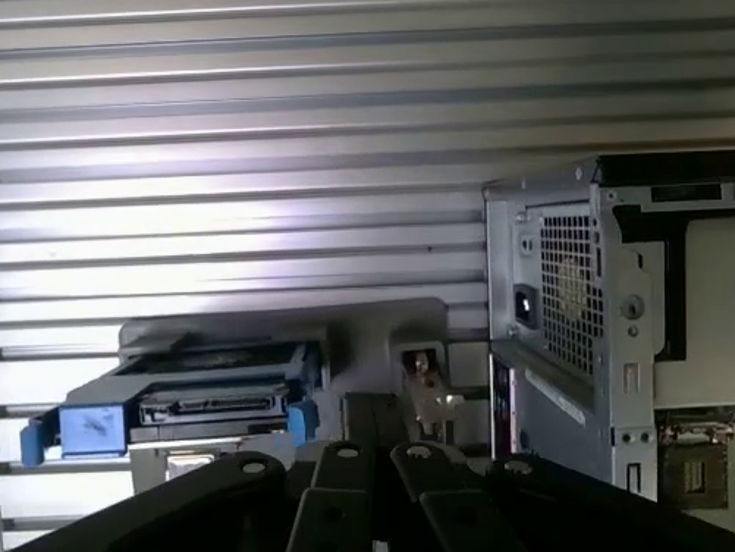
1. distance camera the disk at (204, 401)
Around 23.6 centimeters.
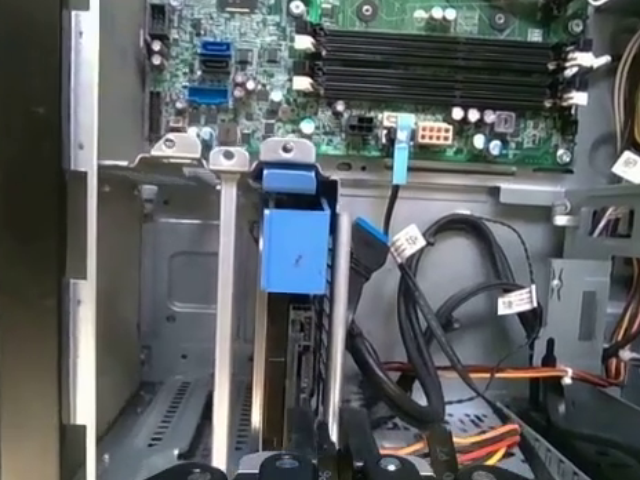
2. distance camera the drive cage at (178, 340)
Around 32.9 centimeters.
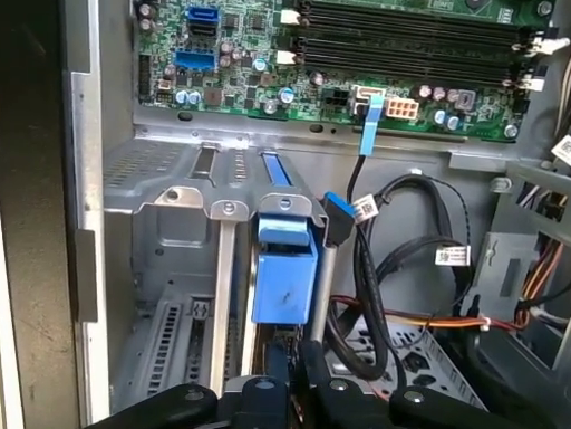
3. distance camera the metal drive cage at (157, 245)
Around 31.1 centimeters.
